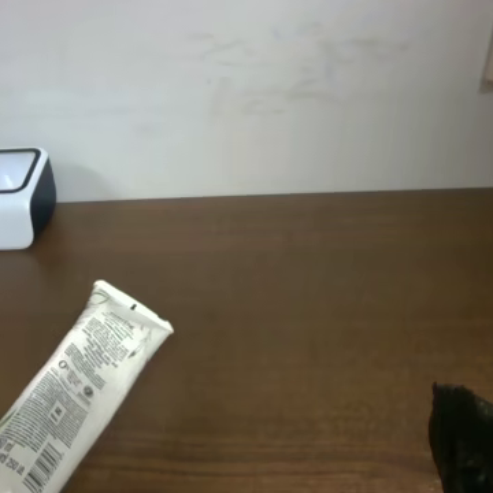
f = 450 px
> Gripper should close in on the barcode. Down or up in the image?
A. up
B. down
B.
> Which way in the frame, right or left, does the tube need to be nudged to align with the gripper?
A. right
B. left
A.
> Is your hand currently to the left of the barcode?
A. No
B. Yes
A.
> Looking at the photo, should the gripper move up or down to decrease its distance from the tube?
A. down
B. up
A.
